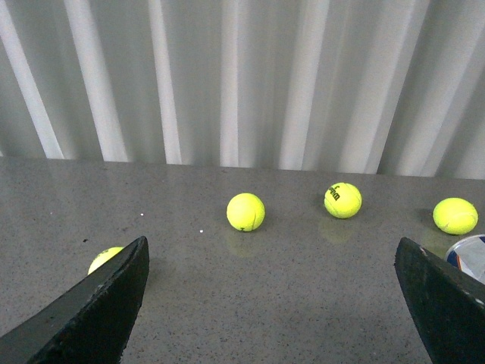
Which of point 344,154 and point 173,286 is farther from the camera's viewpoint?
point 344,154

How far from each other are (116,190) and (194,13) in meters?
0.389

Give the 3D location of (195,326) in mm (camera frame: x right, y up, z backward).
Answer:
(-58, -175, -377)

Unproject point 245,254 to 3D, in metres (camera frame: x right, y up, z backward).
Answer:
(0.006, -0.110, -0.492)

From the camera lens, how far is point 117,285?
78mm

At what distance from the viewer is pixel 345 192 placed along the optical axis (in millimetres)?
547

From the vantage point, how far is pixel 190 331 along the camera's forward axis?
1.213 feet

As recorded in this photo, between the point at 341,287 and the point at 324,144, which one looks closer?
the point at 341,287

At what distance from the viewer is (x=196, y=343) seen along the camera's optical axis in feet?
1.173

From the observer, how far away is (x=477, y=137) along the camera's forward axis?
69.2 centimetres

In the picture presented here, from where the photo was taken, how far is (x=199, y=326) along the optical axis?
376 mm

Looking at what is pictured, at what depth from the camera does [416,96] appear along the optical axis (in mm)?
665

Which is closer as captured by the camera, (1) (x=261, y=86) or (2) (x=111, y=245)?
(2) (x=111, y=245)

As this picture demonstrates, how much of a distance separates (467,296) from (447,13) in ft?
2.316

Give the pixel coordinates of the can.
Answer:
[471, 257]

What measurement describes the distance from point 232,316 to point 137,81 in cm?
52.3

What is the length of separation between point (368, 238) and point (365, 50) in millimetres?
381

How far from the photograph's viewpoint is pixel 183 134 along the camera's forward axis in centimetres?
70.3
